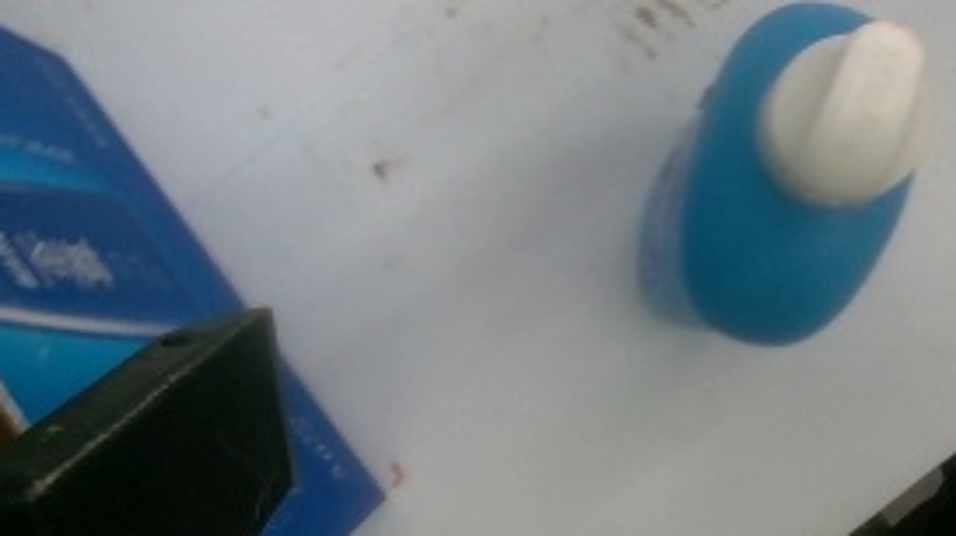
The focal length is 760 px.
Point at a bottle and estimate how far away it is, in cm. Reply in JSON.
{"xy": [789, 180], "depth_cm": 15.6}
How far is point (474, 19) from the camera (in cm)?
33.5
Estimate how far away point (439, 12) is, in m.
0.335
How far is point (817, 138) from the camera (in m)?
0.147
